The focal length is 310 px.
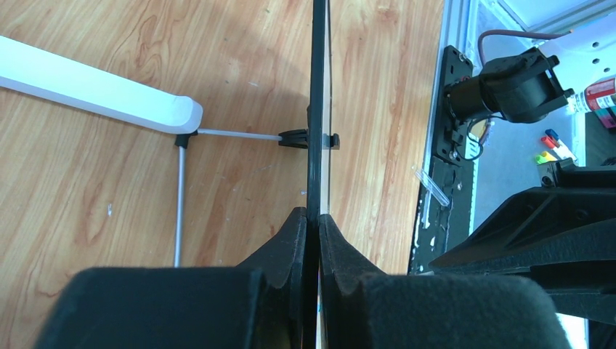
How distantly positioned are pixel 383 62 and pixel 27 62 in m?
0.381

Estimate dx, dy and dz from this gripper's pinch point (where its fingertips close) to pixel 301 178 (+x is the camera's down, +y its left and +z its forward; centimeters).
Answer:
(-1.8, 1.3, 20.1)

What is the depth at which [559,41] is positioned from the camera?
1.225 ft

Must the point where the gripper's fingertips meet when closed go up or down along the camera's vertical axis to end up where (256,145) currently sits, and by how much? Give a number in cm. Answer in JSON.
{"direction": "up", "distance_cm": 5.2}

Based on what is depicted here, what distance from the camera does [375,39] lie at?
17.18 inches

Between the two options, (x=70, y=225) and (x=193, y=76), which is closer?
(x=70, y=225)

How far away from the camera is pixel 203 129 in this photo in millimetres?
297

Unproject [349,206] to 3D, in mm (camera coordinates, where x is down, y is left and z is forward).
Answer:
(35, -44, 381)

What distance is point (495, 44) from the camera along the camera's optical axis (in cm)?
61.9

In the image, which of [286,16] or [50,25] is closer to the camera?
[50,25]

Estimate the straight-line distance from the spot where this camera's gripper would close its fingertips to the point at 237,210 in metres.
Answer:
0.174

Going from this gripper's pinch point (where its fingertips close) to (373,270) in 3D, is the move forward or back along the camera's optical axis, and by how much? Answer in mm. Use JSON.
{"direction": "back", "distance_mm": 70}

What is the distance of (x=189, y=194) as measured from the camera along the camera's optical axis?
0.934ft

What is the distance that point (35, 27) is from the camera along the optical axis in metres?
0.239

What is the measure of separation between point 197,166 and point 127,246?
0.087 meters

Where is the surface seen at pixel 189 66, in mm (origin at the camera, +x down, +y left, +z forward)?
(-106, 119, 298)

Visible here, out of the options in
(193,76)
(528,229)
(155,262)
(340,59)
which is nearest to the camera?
(528,229)

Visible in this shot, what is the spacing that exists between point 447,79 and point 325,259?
0.503 metres

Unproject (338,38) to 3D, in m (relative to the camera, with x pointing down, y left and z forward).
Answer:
(-0.179, -0.032, 0.401)

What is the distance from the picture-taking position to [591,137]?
839mm

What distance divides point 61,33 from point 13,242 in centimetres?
16.3

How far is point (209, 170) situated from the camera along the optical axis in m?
0.296

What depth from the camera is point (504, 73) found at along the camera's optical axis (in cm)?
39.8

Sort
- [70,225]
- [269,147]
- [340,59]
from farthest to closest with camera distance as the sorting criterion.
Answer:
[340,59], [269,147], [70,225]

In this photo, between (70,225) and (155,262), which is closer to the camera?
(70,225)

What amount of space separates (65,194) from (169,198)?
7.4 cm

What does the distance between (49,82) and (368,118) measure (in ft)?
1.066
